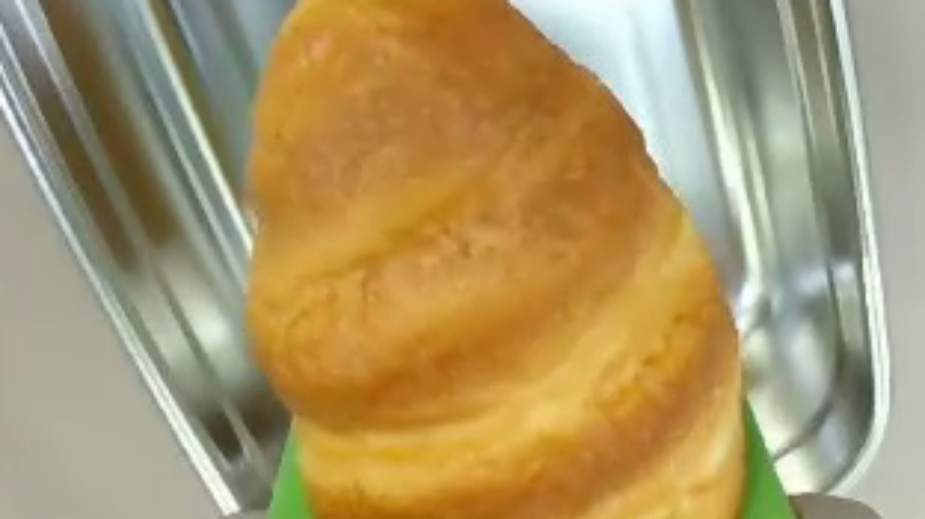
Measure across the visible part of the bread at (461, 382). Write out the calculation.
Actual size ~ 4.8 cm
Edge pixels: (292, 433), (726, 303)
Size in pixels = sqrt((726 - 292)**2 + (433 - 303)**2) = 453 px
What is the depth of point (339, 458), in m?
0.106
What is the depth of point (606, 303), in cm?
10.2
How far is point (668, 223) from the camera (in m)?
0.110
